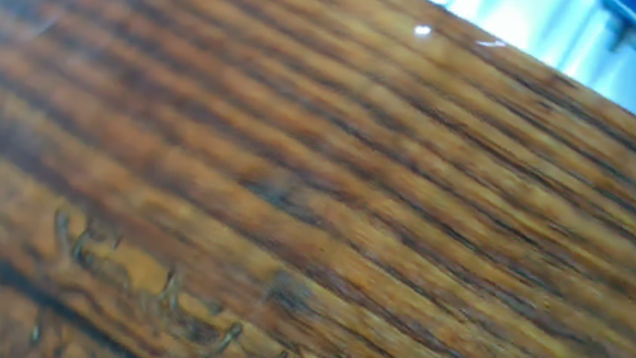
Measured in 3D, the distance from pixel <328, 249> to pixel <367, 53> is 123mm.
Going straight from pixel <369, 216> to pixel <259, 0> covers 148mm.
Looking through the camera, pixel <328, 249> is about 417mm away.
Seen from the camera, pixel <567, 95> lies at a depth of 419mm.
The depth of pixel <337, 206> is 418mm.
